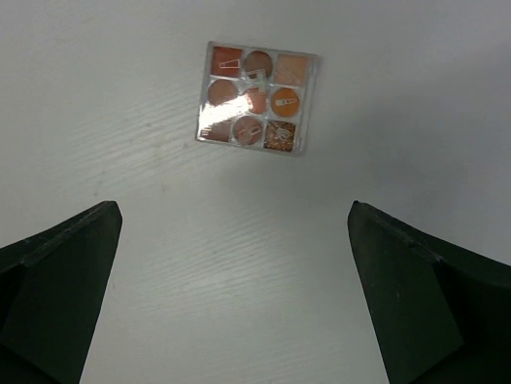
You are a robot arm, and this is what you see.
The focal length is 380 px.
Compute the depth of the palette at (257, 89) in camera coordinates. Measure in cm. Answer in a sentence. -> Looking through the camera, the palette at (257, 89) is about 24.3 cm away.
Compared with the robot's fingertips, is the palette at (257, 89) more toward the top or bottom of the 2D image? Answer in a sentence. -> The palette at (257, 89) is nearer the top of the 2D image than the robot's fingertips.
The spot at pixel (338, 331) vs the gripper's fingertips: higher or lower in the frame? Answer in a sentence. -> The spot at pixel (338, 331) is lower in the frame.
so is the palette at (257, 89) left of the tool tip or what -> No.
